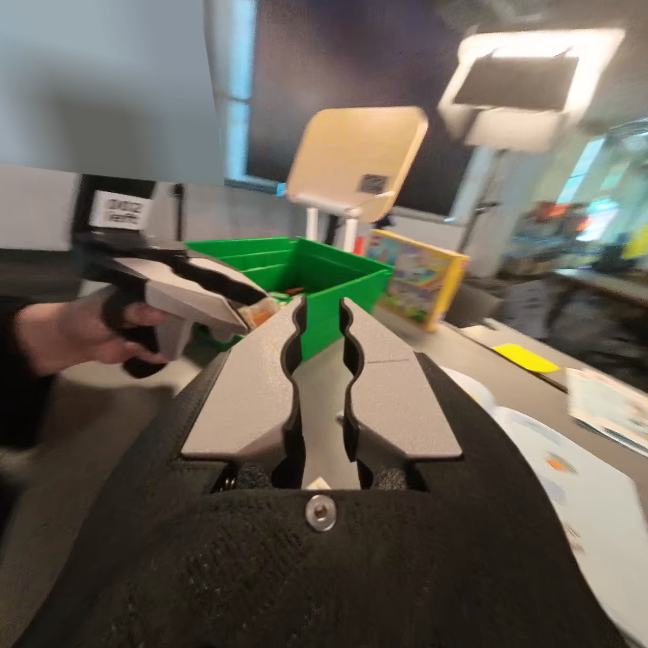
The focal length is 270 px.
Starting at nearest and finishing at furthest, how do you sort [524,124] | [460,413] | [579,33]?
1. [460,413]
2. [579,33]
3. [524,124]

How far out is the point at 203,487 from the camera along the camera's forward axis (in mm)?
58

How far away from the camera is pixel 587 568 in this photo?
187 millimetres

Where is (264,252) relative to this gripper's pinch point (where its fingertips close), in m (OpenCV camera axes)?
(-0.106, -0.113, 0.328)

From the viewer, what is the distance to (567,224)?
4851 mm

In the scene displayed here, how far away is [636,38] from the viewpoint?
308.7 centimetres

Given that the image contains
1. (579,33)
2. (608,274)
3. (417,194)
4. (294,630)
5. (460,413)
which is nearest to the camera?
(294,630)

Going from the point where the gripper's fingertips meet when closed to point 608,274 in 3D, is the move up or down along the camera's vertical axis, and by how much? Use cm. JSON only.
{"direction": "up", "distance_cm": 81.4}

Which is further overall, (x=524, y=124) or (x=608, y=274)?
(x=608, y=274)

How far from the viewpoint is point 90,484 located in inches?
7.06

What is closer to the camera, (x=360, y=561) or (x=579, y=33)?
(x=360, y=561)

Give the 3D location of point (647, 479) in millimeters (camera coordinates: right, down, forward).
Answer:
(330, 159, 278)

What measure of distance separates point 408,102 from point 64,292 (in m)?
2.48

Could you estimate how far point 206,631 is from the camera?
38mm

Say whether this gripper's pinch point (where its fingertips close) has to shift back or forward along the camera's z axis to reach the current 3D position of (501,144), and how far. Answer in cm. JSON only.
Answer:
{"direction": "forward", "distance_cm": 51.9}

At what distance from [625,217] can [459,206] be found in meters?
2.89

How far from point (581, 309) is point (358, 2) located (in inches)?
192.60

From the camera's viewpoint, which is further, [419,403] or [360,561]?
[419,403]

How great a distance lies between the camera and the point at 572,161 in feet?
15.14

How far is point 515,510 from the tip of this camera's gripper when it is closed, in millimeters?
118

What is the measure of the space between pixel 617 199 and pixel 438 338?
6764mm

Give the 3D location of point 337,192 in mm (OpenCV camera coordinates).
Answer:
(32, -316, 656)

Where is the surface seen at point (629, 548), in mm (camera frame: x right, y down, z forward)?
(232, 171, 207)

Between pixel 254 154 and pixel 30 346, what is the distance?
1472 mm

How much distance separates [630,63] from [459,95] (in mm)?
5316

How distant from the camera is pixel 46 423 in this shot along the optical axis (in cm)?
21.1

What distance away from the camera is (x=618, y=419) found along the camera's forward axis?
35.3 cm
